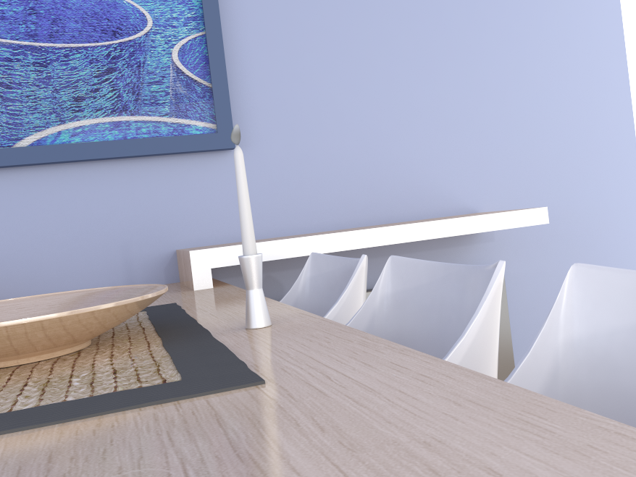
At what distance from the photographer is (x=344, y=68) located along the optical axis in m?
2.60

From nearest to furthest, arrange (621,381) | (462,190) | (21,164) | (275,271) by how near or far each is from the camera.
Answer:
(621,381) < (21,164) < (275,271) < (462,190)

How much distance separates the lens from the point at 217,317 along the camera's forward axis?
50.4 inches

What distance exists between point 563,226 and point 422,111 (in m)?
0.85

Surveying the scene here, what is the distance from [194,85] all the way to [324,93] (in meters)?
0.53

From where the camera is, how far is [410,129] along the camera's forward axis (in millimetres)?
2690

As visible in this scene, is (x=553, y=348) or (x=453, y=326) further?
(x=453, y=326)

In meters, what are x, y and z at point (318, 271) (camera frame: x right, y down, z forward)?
(0.00, 0.10, 1.94)

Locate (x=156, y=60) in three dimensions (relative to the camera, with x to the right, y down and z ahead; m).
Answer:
(-0.59, -0.65, 2.31)

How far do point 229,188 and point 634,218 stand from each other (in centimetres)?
192

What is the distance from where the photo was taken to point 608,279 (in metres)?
0.81

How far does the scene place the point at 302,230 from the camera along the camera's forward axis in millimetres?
2544

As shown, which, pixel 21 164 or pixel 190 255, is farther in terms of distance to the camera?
pixel 21 164

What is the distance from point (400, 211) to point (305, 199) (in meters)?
0.41

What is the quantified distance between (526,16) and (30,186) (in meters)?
2.20

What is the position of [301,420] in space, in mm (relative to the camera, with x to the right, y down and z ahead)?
(-14, 155, 550)

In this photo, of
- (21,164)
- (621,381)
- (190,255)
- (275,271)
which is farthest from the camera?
(275,271)

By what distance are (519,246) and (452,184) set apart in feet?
1.38

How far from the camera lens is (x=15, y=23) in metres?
2.18

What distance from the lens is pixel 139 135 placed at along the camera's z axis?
7.53 feet

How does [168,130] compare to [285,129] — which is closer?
[168,130]

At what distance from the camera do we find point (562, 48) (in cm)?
292

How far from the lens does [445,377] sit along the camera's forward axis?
0.64m
